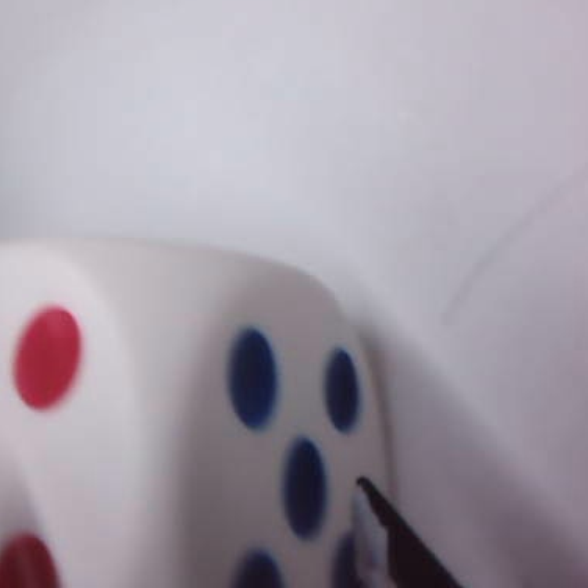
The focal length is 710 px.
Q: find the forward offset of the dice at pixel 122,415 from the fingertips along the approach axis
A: 1.1 centimetres from the fingertips.
